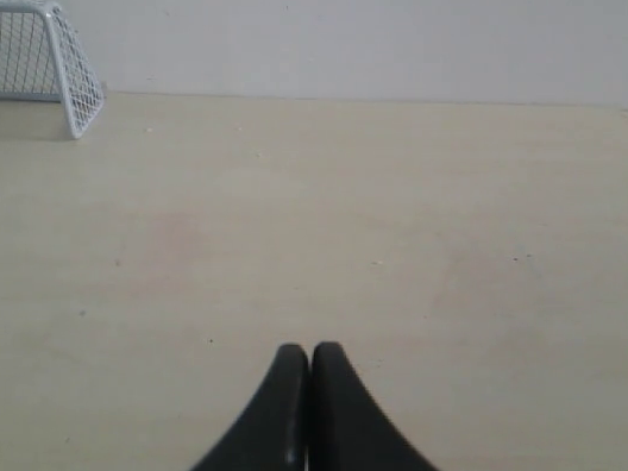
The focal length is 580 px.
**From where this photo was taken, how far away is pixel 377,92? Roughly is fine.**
66 centimetres.

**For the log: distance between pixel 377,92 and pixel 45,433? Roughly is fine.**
49 centimetres.

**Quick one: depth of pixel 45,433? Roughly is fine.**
31 centimetres.

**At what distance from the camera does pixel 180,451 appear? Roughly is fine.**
30 centimetres.

